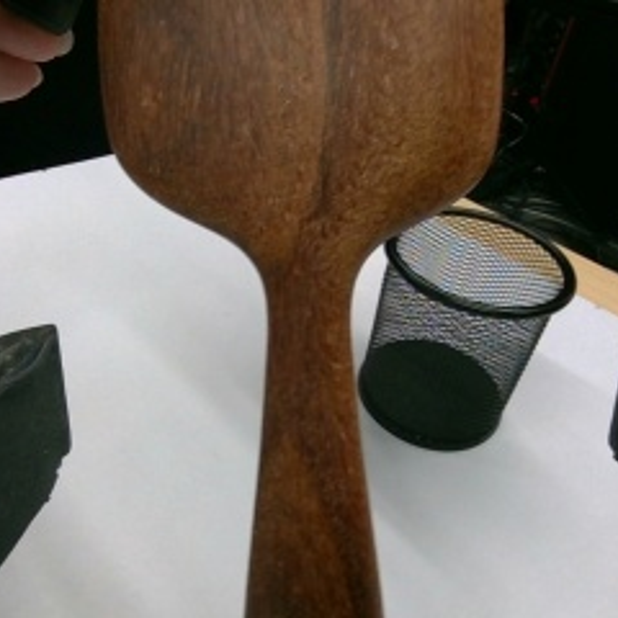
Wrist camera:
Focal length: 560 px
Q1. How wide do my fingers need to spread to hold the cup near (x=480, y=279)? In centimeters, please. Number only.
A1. 7.6

